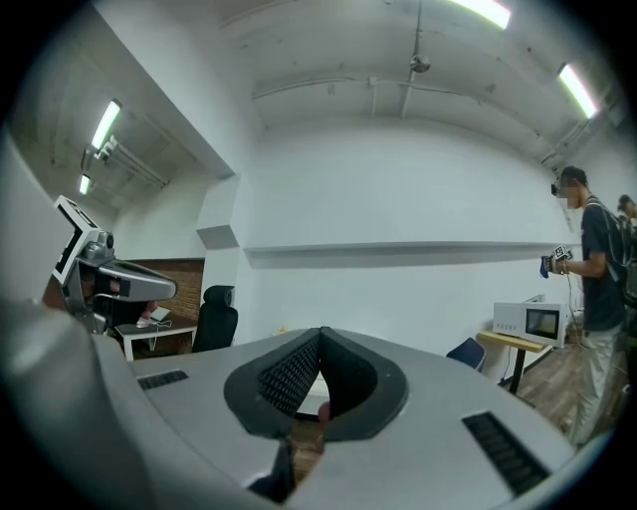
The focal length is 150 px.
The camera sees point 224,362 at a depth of 5.1 centimetres.
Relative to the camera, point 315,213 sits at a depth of 109.7 centimetres.
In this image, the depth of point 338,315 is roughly 106.2 centimetres.
